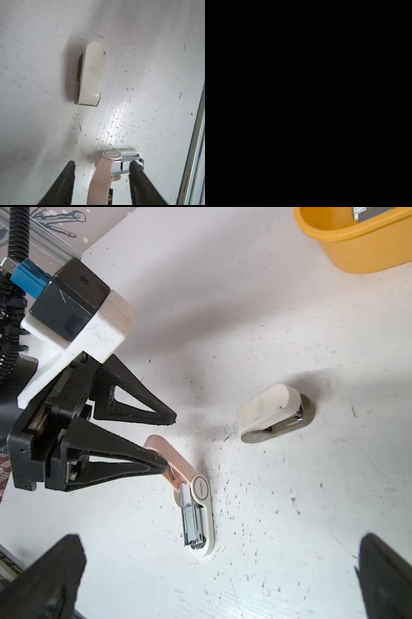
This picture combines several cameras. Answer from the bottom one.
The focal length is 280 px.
how far forward must the claw go to be level with the shiny metal magazine near x=191, y=522
(A) 1.2 inches
(B) 4.6 inches
(C) 1.8 inches
(D) 2.9 inches
(B) 4.6 inches
What's the horizontal offset of the shiny metal magazine near x=191, y=522 from the tool tip in this view?
(A) right by 0.9 inches
(B) left by 0.9 inches
(B) left by 0.9 inches
